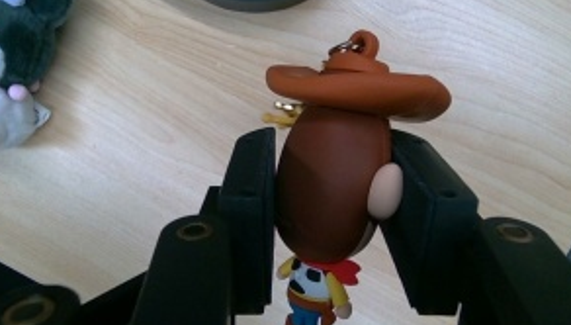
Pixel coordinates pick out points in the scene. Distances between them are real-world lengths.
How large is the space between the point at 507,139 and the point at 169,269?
281 mm

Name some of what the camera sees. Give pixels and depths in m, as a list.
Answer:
- cowboy figurine (333, 179): 0.090 m

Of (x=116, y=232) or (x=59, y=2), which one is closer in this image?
(x=59, y=2)

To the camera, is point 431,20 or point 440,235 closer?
point 440,235

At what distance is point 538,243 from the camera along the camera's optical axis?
6.8 centimetres

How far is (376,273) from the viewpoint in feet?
0.98

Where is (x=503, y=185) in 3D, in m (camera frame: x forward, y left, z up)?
(0.289, -0.150, -0.015)

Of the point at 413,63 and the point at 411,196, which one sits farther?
the point at 413,63

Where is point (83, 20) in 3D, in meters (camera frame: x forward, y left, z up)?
(0.289, 0.138, 0.097)

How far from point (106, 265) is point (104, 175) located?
0.208ft

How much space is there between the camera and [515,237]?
0.07 metres

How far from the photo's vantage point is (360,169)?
0.09 metres

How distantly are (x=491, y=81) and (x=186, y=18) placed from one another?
21.1 cm

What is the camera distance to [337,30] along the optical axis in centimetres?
28.3

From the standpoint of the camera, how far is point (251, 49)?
0.29 m

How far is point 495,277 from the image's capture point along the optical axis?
64 millimetres

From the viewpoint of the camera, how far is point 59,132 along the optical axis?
29.6cm

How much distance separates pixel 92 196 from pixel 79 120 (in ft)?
0.18
